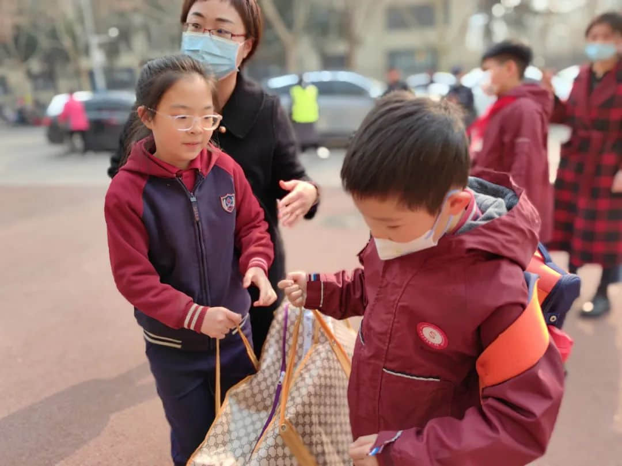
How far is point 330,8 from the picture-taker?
27.8m

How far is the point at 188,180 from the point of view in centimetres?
155

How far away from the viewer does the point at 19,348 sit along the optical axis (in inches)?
131

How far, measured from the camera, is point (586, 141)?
3.28 meters

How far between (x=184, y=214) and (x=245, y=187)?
0.28 m

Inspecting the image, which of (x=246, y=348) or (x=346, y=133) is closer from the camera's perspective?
(x=246, y=348)

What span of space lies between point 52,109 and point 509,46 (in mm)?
12137

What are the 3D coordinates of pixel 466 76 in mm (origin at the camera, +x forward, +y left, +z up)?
(11117, -3295, 3320)

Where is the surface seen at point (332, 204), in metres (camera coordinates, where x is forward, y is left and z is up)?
(6.62, -0.26, 0.36)

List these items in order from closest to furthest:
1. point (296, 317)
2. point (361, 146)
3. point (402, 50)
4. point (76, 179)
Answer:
1. point (361, 146)
2. point (296, 317)
3. point (76, 179)
4. point (402, 50)

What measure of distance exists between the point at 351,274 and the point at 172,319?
52 centimetres

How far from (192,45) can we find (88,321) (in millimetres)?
2563

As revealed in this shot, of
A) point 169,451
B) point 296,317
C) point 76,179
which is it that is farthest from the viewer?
point 76,179

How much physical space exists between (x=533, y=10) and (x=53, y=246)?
32.2 metres

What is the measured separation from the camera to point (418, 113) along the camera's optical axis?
40.8 inches

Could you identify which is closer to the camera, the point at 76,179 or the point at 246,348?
the point at 246,348

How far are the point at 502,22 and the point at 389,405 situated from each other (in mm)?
34899

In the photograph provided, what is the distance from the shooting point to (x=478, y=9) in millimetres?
26766

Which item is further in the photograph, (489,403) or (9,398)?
(9,398)

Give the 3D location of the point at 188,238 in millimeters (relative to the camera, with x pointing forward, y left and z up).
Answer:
(1521, 356, -16)

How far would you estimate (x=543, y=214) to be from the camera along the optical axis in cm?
315

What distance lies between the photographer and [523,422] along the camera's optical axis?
1.05 metres

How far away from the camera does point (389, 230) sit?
44.8 inches
